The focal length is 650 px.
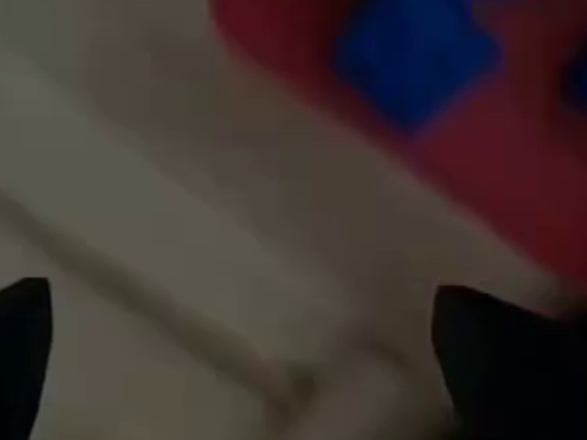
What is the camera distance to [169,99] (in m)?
0.222

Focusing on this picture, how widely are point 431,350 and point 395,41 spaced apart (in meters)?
0.129

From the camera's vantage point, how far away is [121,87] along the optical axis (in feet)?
0.719

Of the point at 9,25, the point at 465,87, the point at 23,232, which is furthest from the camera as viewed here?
the point at 23,232

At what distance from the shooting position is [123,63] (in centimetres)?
21.6

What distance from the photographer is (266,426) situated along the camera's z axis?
0.267 metres

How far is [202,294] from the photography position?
24.7 centimetres

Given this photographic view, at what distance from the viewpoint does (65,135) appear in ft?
0.729

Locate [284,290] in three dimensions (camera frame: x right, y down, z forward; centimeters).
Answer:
(-0.5, 2.6, 24.9)

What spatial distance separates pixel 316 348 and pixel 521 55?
5.02 inches

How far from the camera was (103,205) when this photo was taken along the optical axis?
0.760ft

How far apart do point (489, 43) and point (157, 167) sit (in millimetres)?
114

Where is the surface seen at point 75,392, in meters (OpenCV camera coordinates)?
(-0.088, 0.070, 0.255)

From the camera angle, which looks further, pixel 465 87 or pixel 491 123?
pixel 491 123

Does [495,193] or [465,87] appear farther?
[495,193]

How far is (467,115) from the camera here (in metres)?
0.235

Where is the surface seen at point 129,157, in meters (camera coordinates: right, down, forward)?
(-0.059, -0.022, 0.227)

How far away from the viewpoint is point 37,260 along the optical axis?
23.5 cm

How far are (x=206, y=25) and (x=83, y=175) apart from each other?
69 millimetres

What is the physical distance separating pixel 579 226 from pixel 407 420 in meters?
0.098

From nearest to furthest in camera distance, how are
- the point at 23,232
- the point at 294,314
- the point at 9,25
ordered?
the point at 9,25, the point at 23,232, the point at 294,314

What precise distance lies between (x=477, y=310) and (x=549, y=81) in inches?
6.26

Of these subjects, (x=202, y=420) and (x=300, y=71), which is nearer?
(x=300, y=71)
